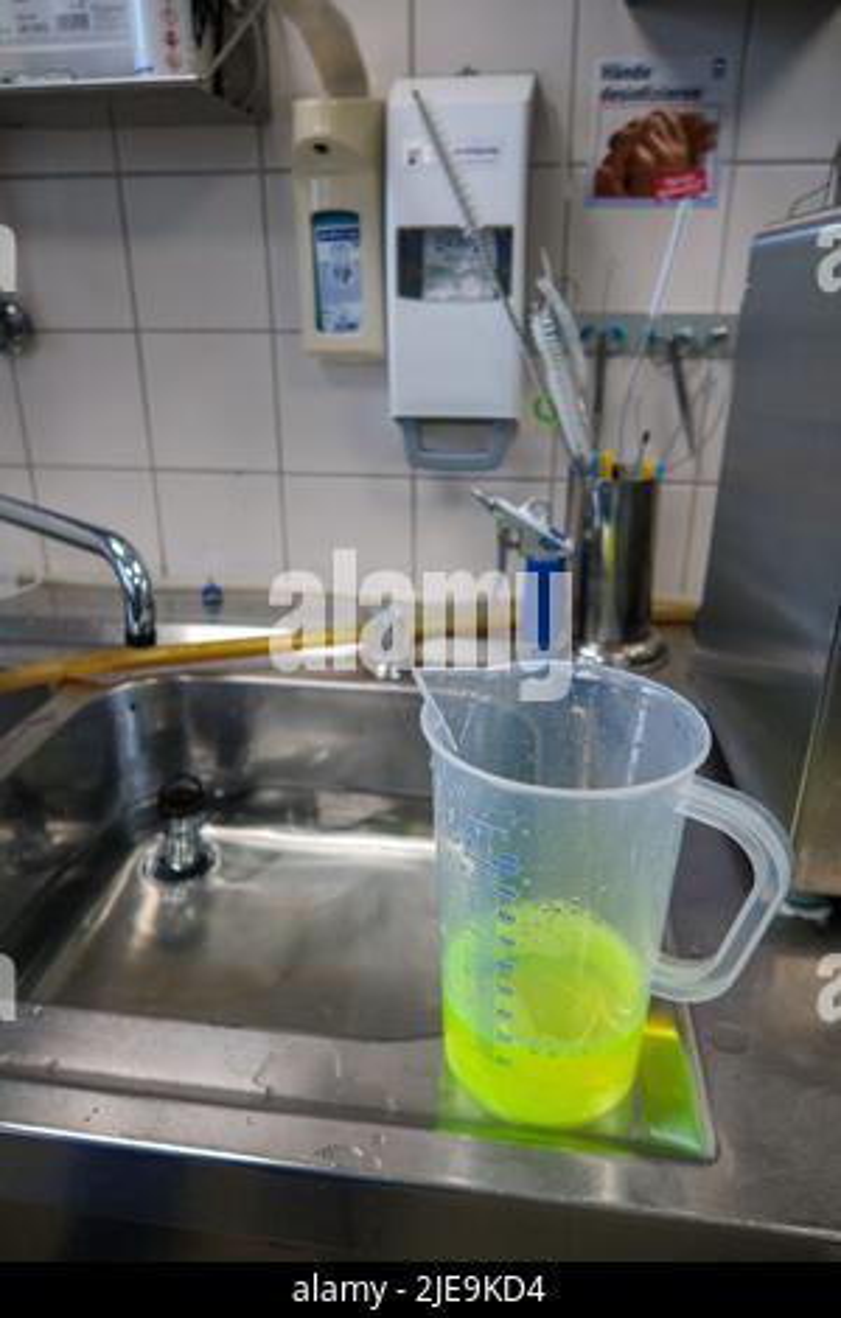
[request] camera to the plastic measuring jug at pixel <570, 879> distance pls
(in m)
[reply] About 0.495m.
[request] Can u tell how long the white plastic dispenser at pixel <458, 265> is
(in m)
[reply] About 0.318m.
[request] the white plastic dispenser at pixel <458, 265>, width
(in m)
[reply] About 0.109m.
